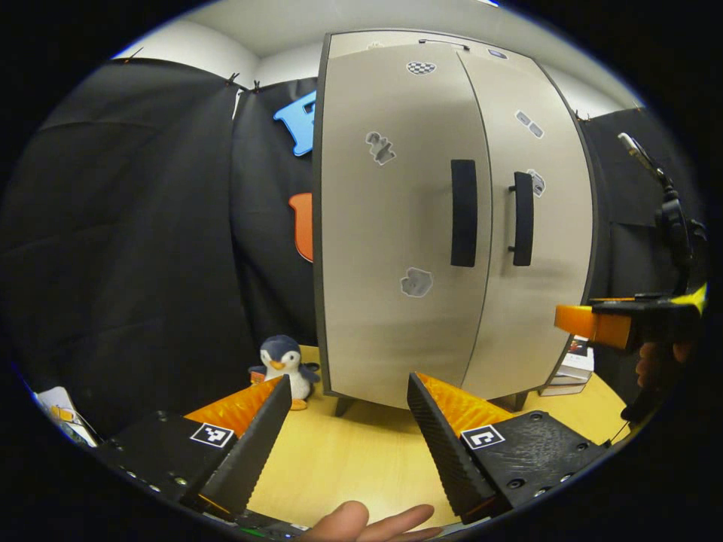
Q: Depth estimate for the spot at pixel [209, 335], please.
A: 52.3 cm
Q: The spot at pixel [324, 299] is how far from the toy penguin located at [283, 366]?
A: 23.1 cm
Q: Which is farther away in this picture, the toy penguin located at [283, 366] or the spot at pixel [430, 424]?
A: The toy penguin located at [283, 366]
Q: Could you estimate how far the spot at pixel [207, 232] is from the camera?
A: 53.9 cm
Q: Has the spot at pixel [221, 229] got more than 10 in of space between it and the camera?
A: Yes
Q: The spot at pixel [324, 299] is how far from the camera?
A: 37.9 cm
